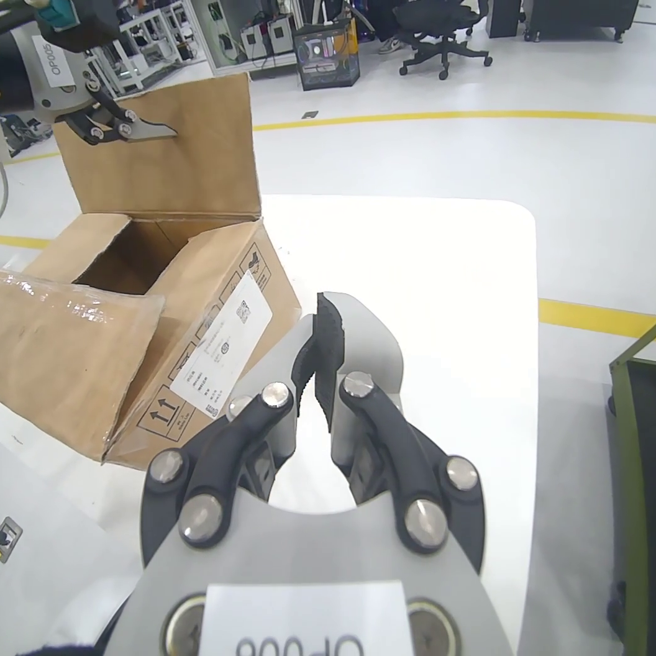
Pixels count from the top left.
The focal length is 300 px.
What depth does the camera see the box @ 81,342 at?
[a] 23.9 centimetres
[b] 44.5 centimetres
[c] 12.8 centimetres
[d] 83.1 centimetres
a
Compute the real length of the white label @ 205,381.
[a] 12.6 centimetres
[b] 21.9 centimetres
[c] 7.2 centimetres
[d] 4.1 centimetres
a
